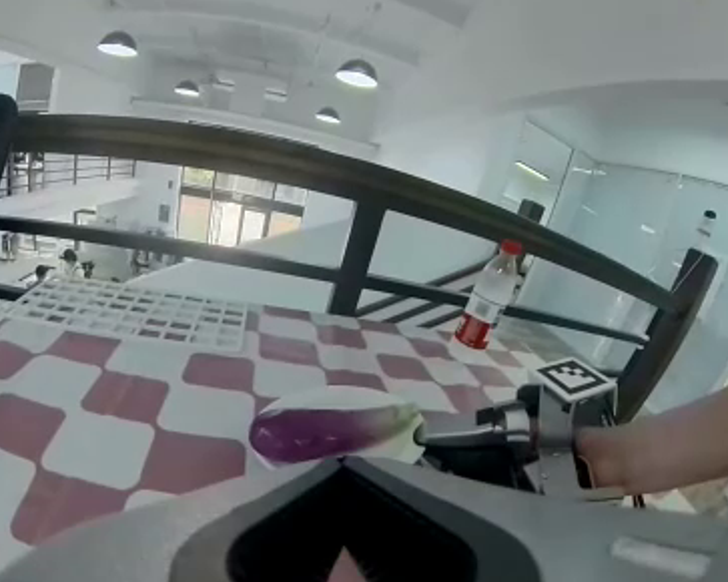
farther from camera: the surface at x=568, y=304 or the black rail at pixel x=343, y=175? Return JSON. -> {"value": "surface at x=568, y=304"}
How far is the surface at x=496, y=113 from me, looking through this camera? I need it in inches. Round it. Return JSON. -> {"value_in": 119}
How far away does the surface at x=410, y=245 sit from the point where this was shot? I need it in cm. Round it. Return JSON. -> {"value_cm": 237}
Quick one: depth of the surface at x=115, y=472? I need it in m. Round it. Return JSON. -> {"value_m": 0.18}
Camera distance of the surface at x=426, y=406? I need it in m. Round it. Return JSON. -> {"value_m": 0.40}
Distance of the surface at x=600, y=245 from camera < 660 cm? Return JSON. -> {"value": true}
